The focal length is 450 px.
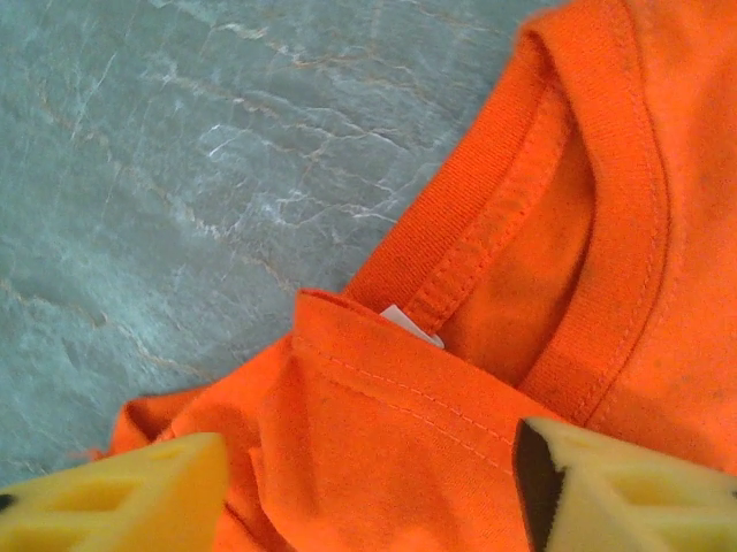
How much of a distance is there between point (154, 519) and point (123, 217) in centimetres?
11.6

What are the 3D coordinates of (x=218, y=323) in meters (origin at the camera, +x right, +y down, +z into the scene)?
(-0.047, 0.015, 0.147)

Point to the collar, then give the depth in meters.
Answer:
(553, 265), 0.125 meters

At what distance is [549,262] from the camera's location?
12.6 cm

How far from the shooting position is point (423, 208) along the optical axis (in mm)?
130

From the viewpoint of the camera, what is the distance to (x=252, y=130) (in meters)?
0.144

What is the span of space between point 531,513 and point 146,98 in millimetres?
161

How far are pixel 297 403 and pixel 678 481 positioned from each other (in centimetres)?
8.4

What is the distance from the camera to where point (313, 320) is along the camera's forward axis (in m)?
0.116

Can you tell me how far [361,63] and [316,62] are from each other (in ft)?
0.047

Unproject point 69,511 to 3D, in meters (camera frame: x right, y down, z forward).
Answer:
(-0.042, 0.033, 0.064)

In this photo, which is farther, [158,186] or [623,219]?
[158,186]

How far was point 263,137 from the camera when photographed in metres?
0.144

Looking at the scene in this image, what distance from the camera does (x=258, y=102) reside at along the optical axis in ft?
0.473

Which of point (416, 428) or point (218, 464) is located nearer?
point (218, 464)

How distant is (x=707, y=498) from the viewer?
0.061 m

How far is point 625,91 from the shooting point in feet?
0.391

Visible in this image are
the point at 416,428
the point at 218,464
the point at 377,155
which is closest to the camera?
the point at 218,464
